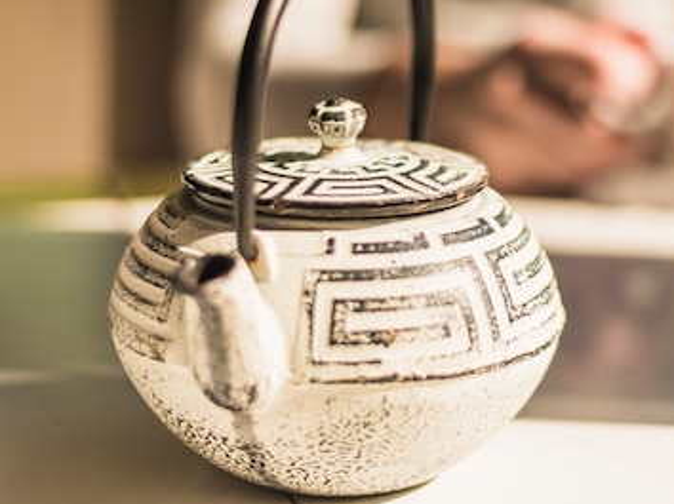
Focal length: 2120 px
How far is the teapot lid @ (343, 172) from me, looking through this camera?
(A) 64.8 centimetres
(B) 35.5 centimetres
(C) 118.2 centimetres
(A) 64.8 centimetres
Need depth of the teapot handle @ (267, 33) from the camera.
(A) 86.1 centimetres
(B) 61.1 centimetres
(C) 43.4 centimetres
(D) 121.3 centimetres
(B) 61.1 centimetres
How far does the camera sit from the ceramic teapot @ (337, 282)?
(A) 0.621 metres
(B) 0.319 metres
(A) 0.621 metres
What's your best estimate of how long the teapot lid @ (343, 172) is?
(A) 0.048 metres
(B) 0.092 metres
(B) 0.092 metres
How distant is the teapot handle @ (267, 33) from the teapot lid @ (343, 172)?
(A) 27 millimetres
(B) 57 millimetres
(B) 57 millimetres
